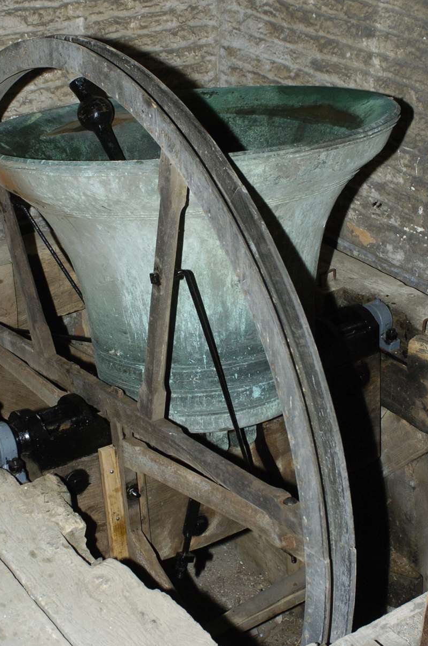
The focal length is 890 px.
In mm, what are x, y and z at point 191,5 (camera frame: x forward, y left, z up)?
(3661, 91, 1316)

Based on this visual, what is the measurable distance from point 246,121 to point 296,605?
1682mm

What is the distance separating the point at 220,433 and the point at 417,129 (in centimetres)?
126

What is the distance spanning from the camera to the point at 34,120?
252 cm

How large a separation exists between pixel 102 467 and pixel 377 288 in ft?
4.24

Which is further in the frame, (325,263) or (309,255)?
(325,263)

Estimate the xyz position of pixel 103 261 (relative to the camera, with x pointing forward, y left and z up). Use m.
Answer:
(2.23, 0.28, 0.16)

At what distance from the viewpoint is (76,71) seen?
2.05 meters

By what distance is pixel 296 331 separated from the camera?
5.62 ft

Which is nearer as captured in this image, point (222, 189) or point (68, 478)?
point (222, 189)

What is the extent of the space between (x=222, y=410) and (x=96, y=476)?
48 cm

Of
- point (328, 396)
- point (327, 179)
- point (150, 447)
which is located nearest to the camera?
point (328, 396)

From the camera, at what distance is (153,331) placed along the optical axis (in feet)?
6.89

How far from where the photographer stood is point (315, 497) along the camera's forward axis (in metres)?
1.76

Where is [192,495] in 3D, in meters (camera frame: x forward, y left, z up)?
(2.24, 0.05, -0.43)

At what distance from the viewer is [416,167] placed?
3102 mm

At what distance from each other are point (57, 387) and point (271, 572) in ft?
4.02

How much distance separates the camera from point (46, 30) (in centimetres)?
334

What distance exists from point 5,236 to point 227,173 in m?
1.33

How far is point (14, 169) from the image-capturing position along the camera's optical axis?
79.2 inches

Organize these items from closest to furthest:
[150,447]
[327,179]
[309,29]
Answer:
[327,179]
[150,447]
[309,29]

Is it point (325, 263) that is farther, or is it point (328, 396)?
point (325, 263)

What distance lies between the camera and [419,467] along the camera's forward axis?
3.34 meters
